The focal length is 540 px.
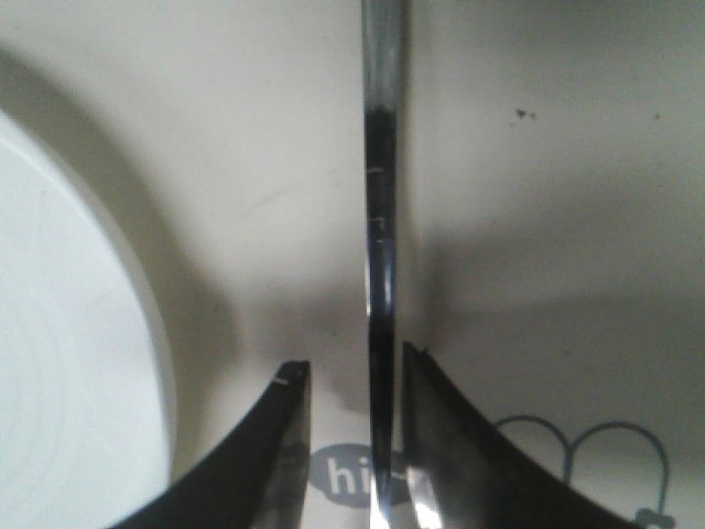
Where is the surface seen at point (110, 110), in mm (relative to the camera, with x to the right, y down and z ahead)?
(-59, -35, 136)

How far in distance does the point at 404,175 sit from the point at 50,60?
0.304 ft

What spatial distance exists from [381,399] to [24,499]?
11.2 cm

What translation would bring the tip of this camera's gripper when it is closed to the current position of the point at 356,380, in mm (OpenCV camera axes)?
(-1, 1, 24)

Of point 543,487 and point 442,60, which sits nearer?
point 543,487

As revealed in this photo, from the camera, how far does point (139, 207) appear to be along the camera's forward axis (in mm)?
140

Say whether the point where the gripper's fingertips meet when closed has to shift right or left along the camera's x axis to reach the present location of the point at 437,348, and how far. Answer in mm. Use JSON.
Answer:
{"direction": "right", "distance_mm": 19}

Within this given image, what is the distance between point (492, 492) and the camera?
0.07 metres

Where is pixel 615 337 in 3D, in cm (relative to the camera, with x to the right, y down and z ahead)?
(6.3, 2.0, 12.8)

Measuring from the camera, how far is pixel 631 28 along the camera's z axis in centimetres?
11.7

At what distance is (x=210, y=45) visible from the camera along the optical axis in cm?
13.1

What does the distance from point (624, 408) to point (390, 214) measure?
73 mm

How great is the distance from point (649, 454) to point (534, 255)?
56mm

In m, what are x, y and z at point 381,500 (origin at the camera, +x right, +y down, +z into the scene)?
(0.009, 0.066, 0.144)

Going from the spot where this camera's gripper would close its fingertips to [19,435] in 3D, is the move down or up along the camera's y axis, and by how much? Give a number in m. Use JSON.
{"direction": "down", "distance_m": 0.021}

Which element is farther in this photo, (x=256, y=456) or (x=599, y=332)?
(x=599, y=332)

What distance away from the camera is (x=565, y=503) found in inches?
2.56

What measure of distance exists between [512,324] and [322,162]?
6.1cm

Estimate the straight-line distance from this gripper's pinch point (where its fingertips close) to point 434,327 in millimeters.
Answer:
29

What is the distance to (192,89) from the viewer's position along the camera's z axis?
0.437 feet

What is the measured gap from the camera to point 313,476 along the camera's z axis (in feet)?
0.48

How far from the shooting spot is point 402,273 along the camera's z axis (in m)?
0.13

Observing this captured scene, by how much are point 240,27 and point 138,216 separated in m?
0.05

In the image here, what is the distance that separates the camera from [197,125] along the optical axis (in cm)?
13.4

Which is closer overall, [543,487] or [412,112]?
[543,487]
